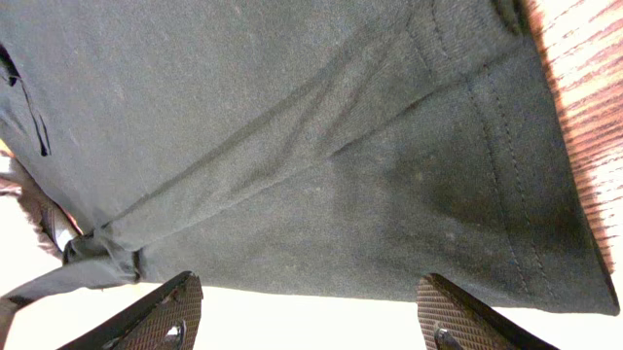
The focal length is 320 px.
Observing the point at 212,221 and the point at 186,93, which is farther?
the point at 212,221

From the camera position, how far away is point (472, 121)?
0.344ft

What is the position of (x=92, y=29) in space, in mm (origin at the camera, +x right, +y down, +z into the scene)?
(-147, -98, 213)

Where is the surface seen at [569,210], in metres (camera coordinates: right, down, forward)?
(0.084, 0.012, 0.100)

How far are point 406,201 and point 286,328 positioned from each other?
17.6cm

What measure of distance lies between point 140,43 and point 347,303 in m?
0.201

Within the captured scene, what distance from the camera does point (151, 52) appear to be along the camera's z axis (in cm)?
18.7

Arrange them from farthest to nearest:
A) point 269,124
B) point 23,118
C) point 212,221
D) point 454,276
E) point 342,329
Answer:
point 23,118, point 212,221, point 342,329, point 269,124, point 454,276

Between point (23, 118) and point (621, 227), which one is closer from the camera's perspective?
point (621, 227)

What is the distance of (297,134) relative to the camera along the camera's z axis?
152 mm

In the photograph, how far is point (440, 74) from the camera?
4.06 inches

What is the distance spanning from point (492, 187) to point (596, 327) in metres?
0.064

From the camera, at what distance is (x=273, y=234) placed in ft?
0.668

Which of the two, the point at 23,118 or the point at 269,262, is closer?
the point at 269,262

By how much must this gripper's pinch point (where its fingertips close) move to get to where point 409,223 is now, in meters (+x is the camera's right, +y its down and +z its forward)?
(0.044, -0.013, 0.044)

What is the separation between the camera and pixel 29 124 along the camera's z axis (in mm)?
403

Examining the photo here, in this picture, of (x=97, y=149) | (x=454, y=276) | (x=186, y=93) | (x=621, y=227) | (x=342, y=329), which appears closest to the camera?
(x=621, y=227)

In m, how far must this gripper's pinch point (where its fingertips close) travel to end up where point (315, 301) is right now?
0.125

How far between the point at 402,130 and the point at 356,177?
0.033m

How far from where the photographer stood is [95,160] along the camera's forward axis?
33.1 cm

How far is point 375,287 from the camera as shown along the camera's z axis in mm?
168

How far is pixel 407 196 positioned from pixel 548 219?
4.8 cm

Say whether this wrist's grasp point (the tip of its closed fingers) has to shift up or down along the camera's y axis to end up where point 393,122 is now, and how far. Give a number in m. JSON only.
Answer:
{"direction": "up", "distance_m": 0.055}

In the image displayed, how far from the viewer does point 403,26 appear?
0.103 meters

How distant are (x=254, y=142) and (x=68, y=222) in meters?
0.551

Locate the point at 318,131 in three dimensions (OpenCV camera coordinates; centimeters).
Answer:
(0.5, -1.9, 14.3)

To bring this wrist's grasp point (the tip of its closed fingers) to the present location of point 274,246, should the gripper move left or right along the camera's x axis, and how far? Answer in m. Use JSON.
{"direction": "left", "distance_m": 0.023}
